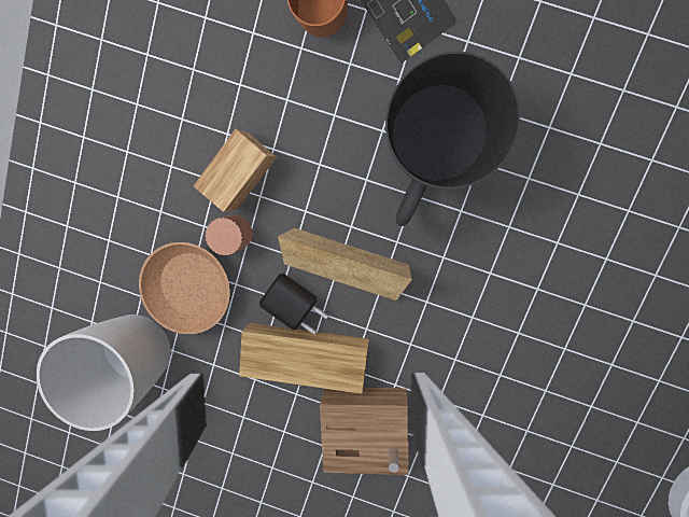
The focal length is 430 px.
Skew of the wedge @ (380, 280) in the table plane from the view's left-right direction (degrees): 17 deg
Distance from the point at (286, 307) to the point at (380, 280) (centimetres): 8.9 cm
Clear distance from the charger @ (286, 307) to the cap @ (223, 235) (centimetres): 4.0 cm
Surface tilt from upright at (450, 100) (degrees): 90 deg
